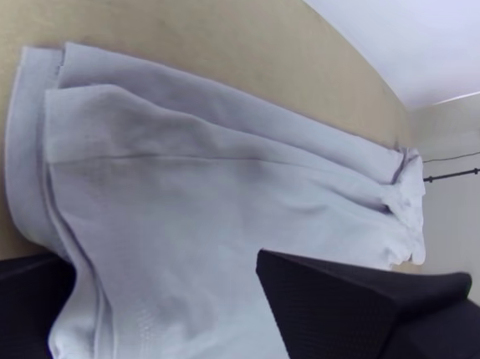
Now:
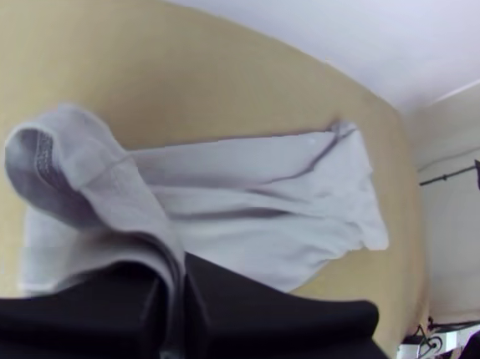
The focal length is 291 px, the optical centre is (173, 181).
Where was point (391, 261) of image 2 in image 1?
hidden
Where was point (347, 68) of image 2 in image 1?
[369, 49]
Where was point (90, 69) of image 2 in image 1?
out of view
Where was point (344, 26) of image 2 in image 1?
[385, 0]
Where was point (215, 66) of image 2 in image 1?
[238, 10]
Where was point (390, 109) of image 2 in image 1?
[400, 103]
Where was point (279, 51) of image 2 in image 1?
[310, 12]
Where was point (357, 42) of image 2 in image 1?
[391, 22]
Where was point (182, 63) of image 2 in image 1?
out of view
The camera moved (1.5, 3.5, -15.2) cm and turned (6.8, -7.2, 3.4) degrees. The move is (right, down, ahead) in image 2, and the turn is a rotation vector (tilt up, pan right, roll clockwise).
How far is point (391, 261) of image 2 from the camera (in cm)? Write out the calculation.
Same point in image 1: hidden, so can't triangulate
Estimated depth ≈ 47.5 cm
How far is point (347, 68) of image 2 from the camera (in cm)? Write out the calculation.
Same point in image 1: (369, 49)
Lens distortion: too large to triangulate
Estimated depth ≈ 58.1 cm
